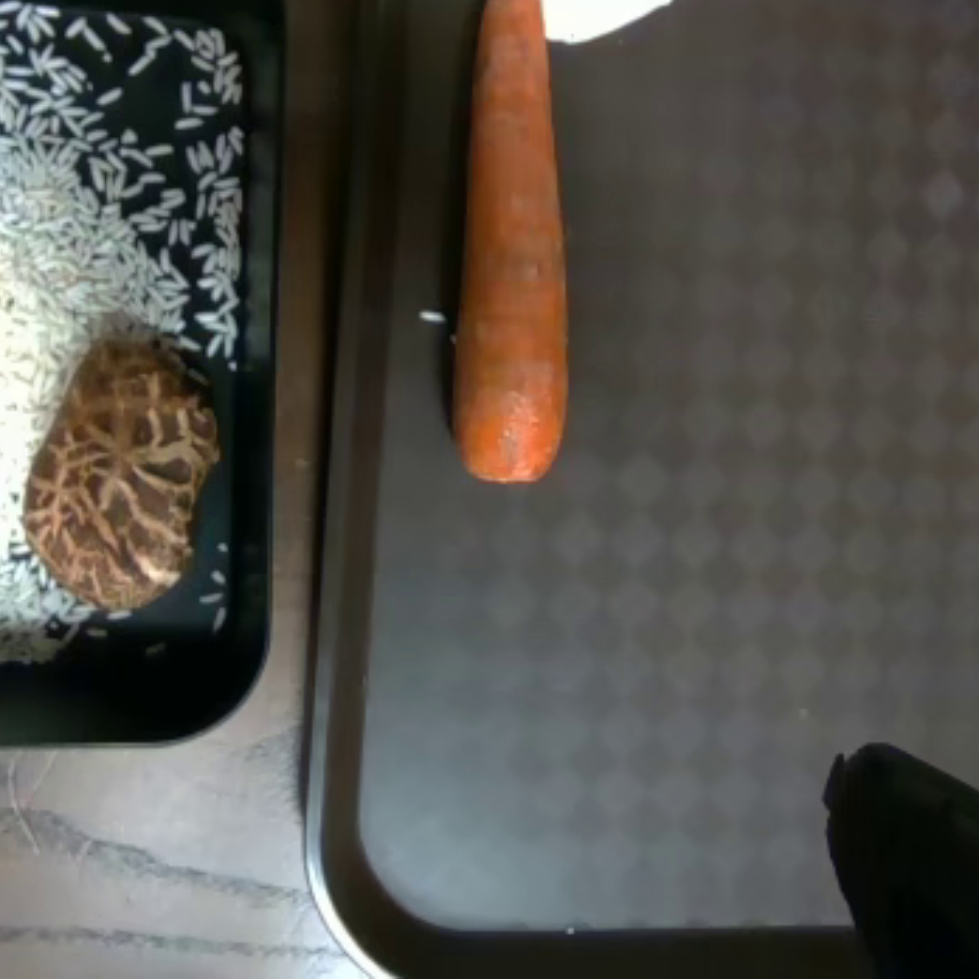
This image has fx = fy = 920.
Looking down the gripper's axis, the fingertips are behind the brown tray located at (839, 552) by 16 cm.
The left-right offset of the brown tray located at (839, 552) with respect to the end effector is 13 cm right.
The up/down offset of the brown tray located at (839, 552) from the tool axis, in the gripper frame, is 7 cm down.
